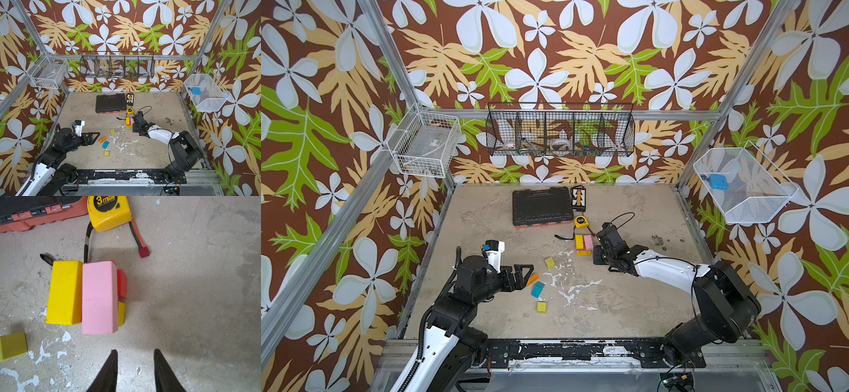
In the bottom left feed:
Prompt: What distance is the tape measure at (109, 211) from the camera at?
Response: 14.9 centimeters.

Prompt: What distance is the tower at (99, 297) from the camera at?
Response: 9.8 centimeters.

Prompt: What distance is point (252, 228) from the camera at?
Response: 13.5 centimeters.

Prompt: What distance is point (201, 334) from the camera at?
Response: 13.1 centimeters.

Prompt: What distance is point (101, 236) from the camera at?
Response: 17.6 centimeters.

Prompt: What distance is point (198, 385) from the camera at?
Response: 12.6 centimeters.

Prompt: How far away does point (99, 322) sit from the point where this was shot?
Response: 9.6 centimeters.

